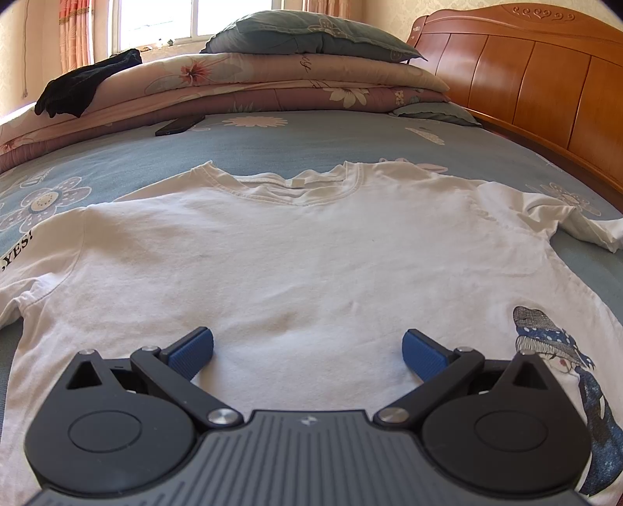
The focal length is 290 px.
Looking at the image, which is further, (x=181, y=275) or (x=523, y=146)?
(x=523, y=146)

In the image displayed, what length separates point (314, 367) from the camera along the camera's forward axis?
0.445 feet

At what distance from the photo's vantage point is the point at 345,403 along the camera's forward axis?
0.120 m

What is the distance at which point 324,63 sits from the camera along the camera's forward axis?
2.409 feet

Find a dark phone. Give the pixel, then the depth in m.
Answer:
(181, 125), 0.587 m

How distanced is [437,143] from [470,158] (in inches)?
3.49

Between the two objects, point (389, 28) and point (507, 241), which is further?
point (389, 28)

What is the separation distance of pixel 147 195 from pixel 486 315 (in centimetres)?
32.3

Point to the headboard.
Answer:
(545, 90)

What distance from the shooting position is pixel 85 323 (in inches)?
5.31

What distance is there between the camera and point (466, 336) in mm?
152

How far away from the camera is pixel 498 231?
0.254 metres

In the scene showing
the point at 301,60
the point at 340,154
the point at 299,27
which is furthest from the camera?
the point at 301,60

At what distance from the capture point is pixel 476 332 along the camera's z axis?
0.153 meters

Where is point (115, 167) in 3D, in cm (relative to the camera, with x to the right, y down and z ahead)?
(-30.7, -15.0, 37.0)

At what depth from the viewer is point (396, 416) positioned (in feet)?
0.200

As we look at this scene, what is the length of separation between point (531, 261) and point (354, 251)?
17.6cm

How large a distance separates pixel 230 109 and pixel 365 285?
2.459 feet

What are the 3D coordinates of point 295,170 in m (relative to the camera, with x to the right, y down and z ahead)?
(-0.017, -0.114, 0.353)
